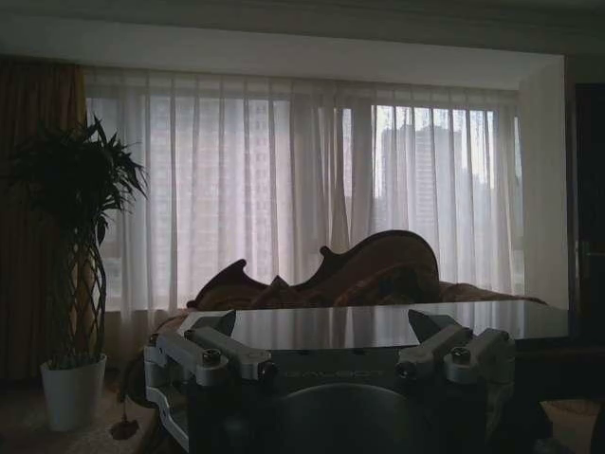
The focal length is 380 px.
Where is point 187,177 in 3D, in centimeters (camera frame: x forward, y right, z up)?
(295.1, -91.1, 39.1)

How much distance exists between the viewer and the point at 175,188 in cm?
293.4

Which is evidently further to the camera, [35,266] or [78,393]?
[35,266]

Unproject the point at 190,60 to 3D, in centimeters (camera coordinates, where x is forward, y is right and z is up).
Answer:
(262.8, -79.3, 117.8)

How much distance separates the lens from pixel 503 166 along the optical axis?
133.87 inches

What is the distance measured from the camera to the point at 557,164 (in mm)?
2511

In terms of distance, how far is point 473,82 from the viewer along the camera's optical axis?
3.04m

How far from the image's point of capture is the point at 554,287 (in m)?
2.55

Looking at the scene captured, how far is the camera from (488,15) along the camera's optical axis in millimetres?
2370

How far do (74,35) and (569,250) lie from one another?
337.6 cm

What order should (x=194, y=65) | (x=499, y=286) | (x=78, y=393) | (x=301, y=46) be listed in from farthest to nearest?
(x=499, y=286), (x=194, y=65), (x=301, y=46), (x=78, y=393)

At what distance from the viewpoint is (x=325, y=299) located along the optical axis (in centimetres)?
229.2

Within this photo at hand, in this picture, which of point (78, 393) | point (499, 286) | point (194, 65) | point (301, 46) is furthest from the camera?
point (499, 286)

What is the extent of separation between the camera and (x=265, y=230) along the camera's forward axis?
304.2 centimetres

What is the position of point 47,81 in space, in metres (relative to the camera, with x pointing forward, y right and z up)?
(2.670, -1.830, 1.042)

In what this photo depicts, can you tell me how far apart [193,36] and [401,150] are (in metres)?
1.89

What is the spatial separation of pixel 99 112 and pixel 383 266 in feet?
7.93

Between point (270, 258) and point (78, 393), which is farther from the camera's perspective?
point (270, 258)

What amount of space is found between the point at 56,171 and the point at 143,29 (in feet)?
3.08

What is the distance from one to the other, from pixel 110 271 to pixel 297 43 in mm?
2160

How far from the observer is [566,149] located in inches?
95.48

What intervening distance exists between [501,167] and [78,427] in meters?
3.73

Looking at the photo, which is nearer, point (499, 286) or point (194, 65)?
point (194, 65)
